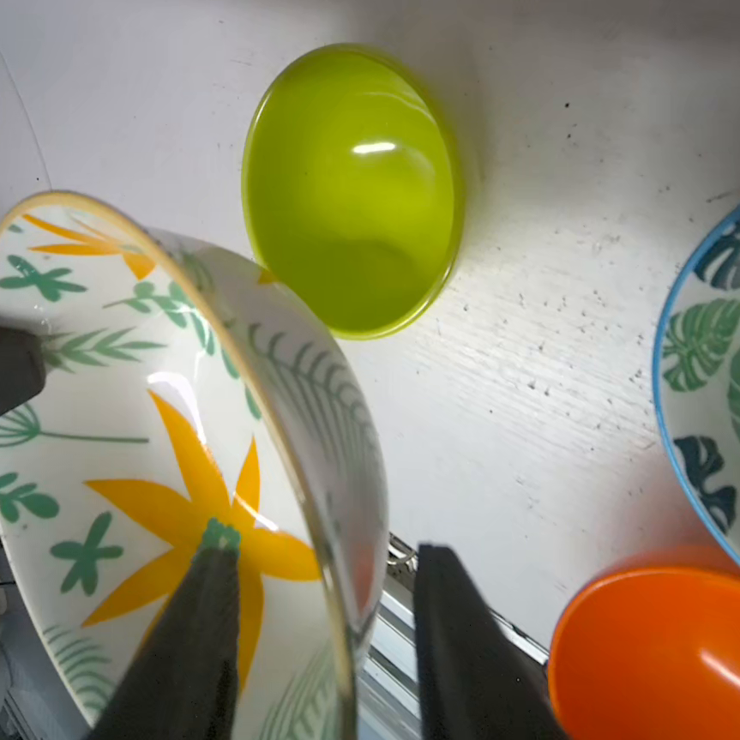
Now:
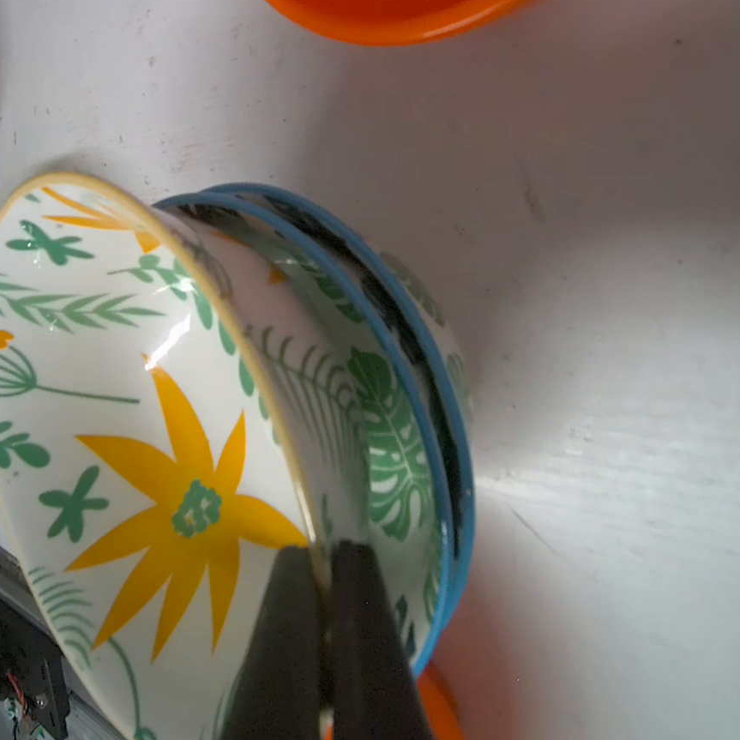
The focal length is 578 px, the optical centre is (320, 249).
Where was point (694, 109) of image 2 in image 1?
out of view
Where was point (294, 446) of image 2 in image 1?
moved
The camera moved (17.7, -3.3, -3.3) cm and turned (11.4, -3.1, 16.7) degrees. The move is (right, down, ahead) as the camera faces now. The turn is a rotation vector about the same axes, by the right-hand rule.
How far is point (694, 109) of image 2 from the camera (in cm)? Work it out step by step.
Same point in image 1: out of view, so can't triangulate
Depth by eye ≈ 12.8 cm
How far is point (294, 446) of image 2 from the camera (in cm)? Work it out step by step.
Same point in image 1: it moved, so can't triangulate
Depth by eye ≈ 8.2 cm
